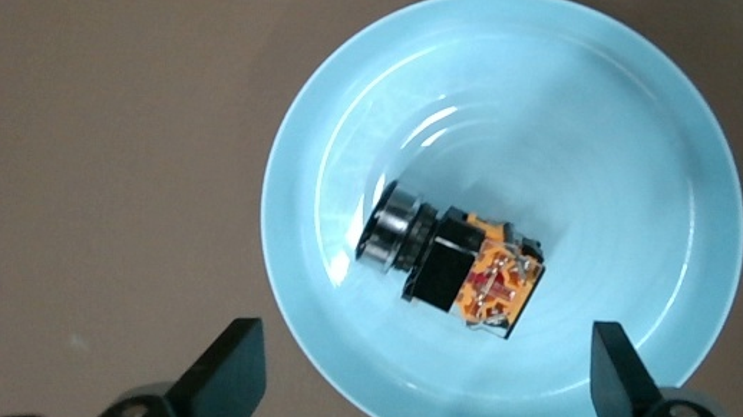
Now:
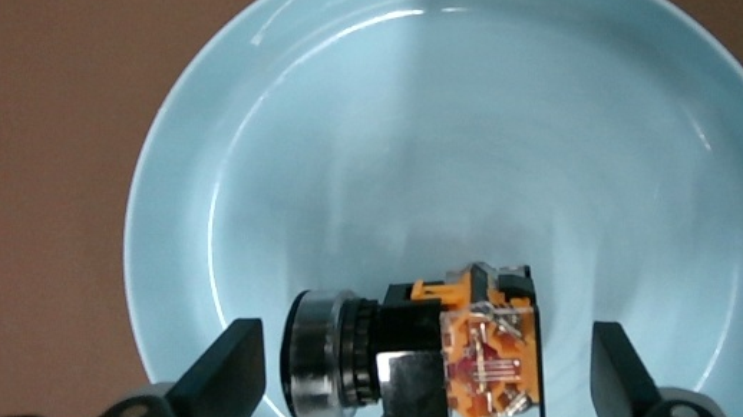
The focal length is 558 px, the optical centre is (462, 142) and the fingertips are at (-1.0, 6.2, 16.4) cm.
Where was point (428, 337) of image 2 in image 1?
[469, 250]
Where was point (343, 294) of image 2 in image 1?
[422, 196]
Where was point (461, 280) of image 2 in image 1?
[497, 227]
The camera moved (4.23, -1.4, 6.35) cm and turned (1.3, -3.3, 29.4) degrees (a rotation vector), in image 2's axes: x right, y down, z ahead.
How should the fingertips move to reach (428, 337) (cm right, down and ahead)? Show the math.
In image 1: (469, 250)
Lens distortion: small
Corrected for the turn = (469, 250) rotated by (-1.3, 3.3, -29.4) degrees = (556, 238)
Disparity in x = 556 − 428 = 128 px
Pixels from centre = 556 − 462 = 94 px
Depth = (focal length × move right − pixels from centre × move ahead) / disparity = (558 × 4.23 − 94 × 6.35) / 128 = (2360.34 − 596.9) / 128 = 1763.44 / 128 = 13.8 cm
Right of the camera = (x − centre x) × depth / focal length = (428 − 462) × 13.8 / 558 = -0.8 cm
Down from the camera = (y − centre y) × depth / focal length = (337 − 142) × 13.8 / 558 = 4.8 cm
From the fingertips = (right, down, depth) − fingertips = (-0.8, 4.8, 13.8) − (-1.0, 6.2, 16.4) = (0.2, -1.4, -2.6) cm
If I closed now, would that point be between the fingertips? maybe
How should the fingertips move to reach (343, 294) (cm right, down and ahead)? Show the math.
In image 1: (422, 196)
Lens distortion: small
Corrected for the turn = (422, 196) rotated by (-1.3, 3.3, -29.4) degrees = (488, 213)
Disparity in x = 488 − 343 = 145 px
Pixels from centre = 488 − 462 = 26 px
Depth = (focal length × move right − pixels from centre × move ahead) / disparity = (558 × 4.23 − 26 × 6.35) / 145 = (2360.34 − 165.1) / 145 = 2195.24 / 145 = 15.1 cm
Right of the camera = (x − centre x) × depth / focal length = (343 − 462) × 15.1 / 558 = -3.2 cm
Down from the camera = (y − centre y) × depth / focal length = (294 − 142) × 15.1 / 558 = 4.1 cm
From the fingertips = (right, down, depth) − fingertips = (-3.2, 4.1, 15.1) − (-1.0, 6.2, 16.4) = (-2.2, -2.1, -1.3) cm
If I closed now, would that point be between the fingertips? no
